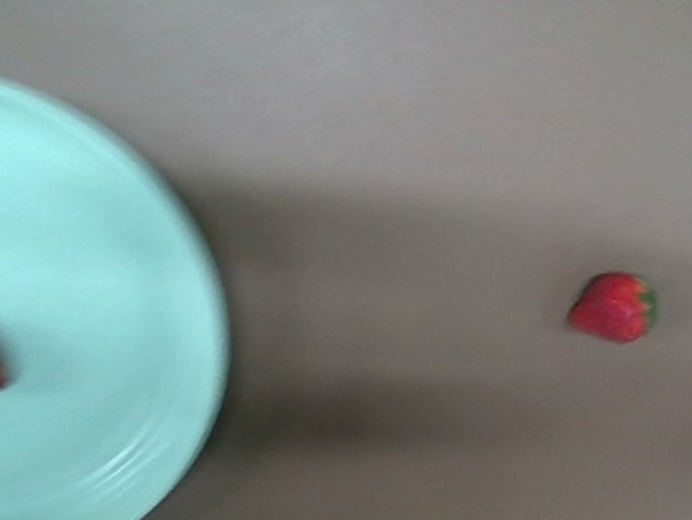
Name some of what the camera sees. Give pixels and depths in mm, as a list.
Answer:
- pale mint plate (44, 220): 301 mm

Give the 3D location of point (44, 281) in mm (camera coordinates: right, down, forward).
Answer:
(-117, 9, 306)

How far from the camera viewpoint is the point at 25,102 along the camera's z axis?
0.903ft

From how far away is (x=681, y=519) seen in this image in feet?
1.215

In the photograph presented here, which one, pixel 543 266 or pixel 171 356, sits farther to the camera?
pixel 543 266

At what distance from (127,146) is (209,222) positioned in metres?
0.043

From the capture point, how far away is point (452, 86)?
314 millimetres

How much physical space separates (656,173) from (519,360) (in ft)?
0.354

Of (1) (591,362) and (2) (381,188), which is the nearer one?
(2) (381,188)

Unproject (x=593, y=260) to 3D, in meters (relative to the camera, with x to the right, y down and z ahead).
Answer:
(0.116, 0.000, 0.336)

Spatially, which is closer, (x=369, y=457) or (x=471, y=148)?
(x=471, y=148)

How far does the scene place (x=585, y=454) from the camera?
1.168ft

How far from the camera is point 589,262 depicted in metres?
0.336

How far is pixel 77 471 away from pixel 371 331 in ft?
0.448

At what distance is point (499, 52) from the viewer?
0.313m

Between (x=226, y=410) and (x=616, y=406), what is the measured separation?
188mm

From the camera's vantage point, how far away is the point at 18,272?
0.998 ft

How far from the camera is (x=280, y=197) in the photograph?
1.036 feet
